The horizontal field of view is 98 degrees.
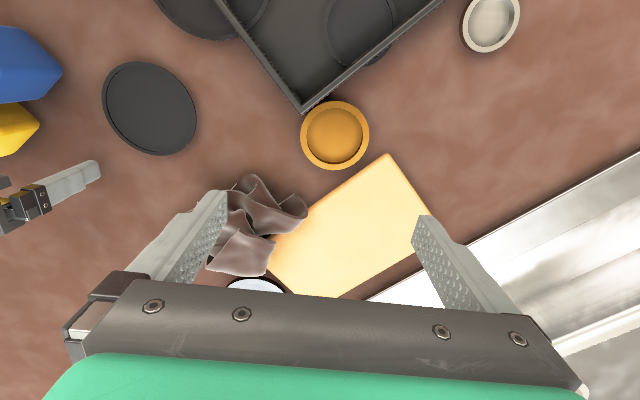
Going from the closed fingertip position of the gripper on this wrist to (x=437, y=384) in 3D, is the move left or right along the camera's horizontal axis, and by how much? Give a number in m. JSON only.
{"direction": "right", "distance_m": 0.023}

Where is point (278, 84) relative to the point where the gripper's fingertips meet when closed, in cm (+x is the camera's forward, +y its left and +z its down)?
(10.5, 4.2, -12.2)

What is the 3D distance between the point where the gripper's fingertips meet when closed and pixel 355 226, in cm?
19.5

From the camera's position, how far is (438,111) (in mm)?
303

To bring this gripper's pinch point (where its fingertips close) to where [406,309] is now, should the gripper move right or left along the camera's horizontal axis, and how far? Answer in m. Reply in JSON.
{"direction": "right", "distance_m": 0.022}

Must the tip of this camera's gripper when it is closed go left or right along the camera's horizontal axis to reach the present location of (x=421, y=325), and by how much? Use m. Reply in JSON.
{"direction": "right", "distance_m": 0.024}

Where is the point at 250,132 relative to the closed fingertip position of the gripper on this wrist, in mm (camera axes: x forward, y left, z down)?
(147, 79, -86)

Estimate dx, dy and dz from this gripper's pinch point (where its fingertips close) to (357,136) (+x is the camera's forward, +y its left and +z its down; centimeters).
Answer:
(15.0, -4.0, -8.2)

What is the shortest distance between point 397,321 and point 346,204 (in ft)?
0.883

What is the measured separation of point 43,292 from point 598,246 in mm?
791

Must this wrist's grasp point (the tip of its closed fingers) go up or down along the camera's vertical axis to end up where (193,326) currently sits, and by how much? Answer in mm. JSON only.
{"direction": "down", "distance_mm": 18}

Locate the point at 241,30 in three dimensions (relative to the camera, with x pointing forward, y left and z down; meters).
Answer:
(0.250, 0.070, -0.152)

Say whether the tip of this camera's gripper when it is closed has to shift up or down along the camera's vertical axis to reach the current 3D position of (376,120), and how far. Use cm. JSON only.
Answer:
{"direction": "up", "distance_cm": 9.8}

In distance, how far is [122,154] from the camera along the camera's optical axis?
0.320 meters

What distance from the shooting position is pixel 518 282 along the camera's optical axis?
40.9cm

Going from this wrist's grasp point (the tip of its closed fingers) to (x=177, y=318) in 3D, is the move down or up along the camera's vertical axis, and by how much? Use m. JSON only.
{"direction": "down", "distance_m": 0.017}

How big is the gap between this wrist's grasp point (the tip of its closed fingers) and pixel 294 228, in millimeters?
174

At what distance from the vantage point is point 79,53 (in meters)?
0.276

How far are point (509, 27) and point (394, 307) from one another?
314mm

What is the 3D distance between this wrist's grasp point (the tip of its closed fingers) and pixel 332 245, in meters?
0.208
